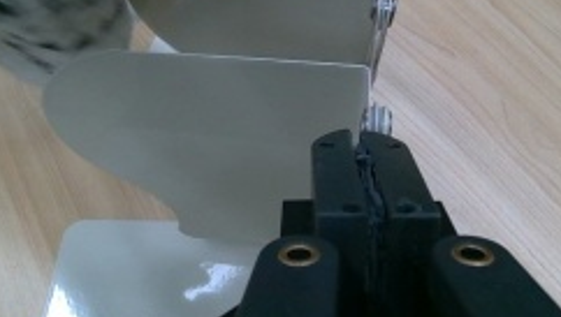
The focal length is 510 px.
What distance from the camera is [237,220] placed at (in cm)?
18.7

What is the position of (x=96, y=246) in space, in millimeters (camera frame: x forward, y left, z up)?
(268, 94, -45)

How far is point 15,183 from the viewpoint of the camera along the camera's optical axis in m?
0.29

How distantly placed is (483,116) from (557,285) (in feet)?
0.34

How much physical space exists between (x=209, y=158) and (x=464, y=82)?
211 mm

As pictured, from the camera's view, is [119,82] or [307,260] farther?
[119,82]

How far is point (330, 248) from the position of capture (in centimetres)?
7.0

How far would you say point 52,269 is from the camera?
0.865 feet

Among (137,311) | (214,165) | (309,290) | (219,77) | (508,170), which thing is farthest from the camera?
(508,170)

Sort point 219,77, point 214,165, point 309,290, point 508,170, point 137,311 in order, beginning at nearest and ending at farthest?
1. point 309,290
2. point 219,77
3. point 214,165
4. point 137,311
5. point 508,170

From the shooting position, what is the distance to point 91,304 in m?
0.25

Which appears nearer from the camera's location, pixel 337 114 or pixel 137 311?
pixel 337 114

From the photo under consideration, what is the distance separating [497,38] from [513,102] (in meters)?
0.05

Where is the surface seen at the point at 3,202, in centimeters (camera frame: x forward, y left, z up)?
(28.3, 14.9, -2.3)

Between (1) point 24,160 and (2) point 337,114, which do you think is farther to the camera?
(1) point 24,160

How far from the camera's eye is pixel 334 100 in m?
0.12

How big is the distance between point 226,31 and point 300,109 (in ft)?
0.21

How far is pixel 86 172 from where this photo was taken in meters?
0.29

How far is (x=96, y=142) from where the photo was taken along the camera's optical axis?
0.15 metres

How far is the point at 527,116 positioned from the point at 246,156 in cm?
21.5

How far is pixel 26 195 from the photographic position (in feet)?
0.93

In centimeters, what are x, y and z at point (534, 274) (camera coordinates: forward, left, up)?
(25.1, -13.0, -5.9)
